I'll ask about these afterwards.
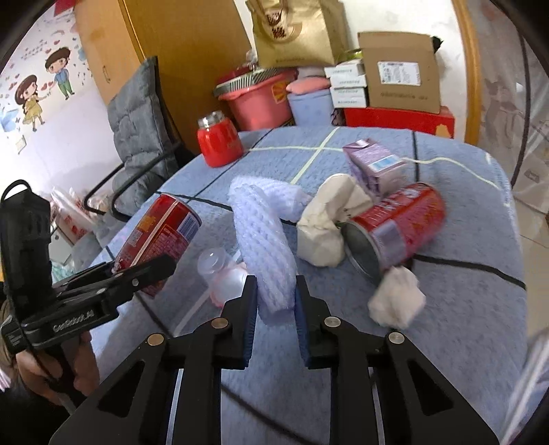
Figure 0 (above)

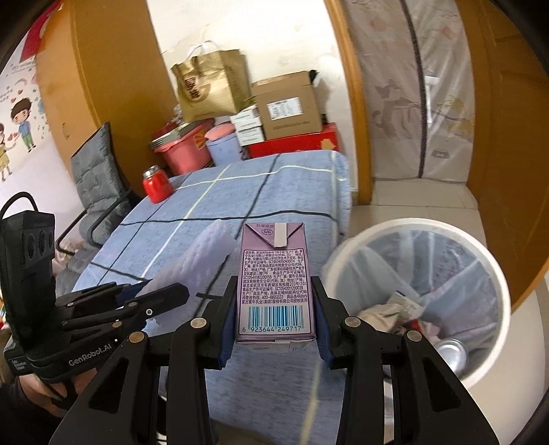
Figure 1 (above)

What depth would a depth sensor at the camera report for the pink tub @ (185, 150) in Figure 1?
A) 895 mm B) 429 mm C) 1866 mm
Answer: A
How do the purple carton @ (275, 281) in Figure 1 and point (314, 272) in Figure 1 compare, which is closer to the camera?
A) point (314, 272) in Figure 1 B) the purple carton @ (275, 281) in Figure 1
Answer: B
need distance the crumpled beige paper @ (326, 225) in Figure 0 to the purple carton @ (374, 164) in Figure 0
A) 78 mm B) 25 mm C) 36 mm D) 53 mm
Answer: A
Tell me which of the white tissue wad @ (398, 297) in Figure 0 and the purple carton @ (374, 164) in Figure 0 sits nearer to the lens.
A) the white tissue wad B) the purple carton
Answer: A
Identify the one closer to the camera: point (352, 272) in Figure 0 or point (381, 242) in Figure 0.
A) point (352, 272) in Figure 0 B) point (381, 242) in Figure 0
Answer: B
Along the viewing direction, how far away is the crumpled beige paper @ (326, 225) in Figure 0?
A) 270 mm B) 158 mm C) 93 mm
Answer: B
